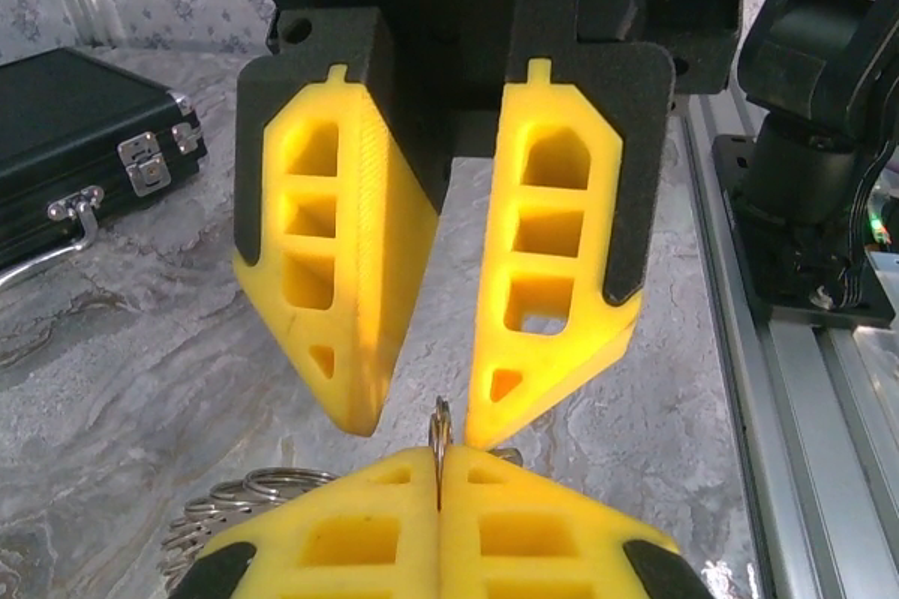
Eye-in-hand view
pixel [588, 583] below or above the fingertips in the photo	below
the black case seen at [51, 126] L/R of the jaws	left
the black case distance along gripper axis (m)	0.32
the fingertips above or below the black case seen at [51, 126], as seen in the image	below
